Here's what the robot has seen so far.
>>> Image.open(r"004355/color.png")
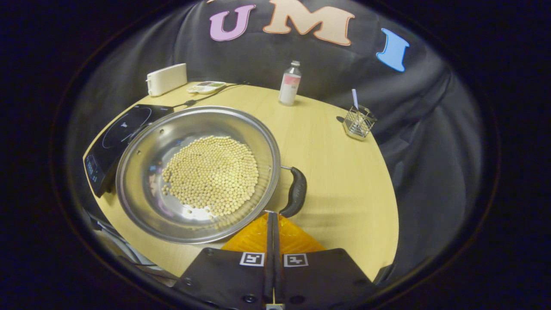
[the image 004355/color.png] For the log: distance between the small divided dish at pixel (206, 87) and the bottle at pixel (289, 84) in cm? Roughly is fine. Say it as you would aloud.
Thirty-seven centimetres
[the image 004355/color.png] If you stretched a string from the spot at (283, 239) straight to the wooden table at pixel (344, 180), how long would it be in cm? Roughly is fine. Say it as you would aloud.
Twenty-three centimetres
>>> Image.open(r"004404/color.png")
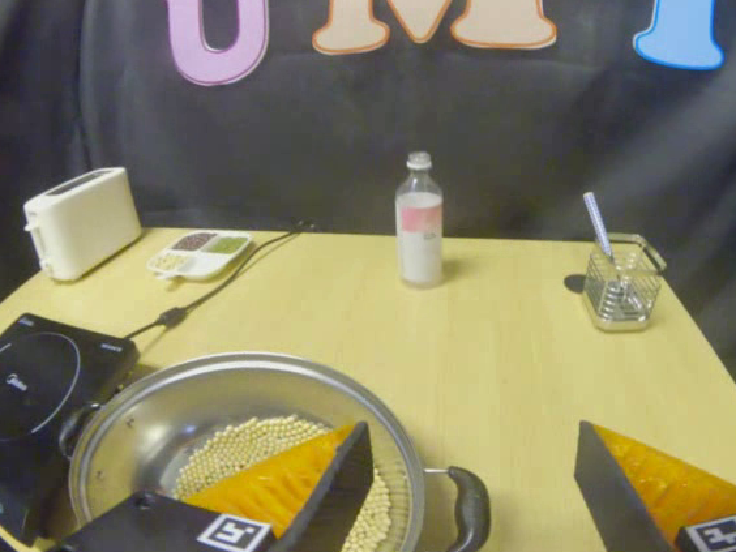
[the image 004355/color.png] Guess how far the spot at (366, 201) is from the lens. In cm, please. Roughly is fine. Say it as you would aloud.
Twenty-four centimetres
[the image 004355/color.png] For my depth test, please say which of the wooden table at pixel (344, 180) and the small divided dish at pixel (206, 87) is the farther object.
The small divided dish
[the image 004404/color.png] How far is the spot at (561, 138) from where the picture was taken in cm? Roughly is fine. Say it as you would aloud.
Fifty-eight centimetres
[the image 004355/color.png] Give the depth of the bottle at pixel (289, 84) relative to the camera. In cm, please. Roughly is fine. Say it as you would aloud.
Forty-one centimetres
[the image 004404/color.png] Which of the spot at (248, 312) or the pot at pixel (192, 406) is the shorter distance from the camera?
The pot at pixel (192, 406)
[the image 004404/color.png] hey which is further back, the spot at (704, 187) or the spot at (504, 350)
The spot at (704, 187)
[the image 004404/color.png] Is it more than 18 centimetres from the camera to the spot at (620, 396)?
Yes
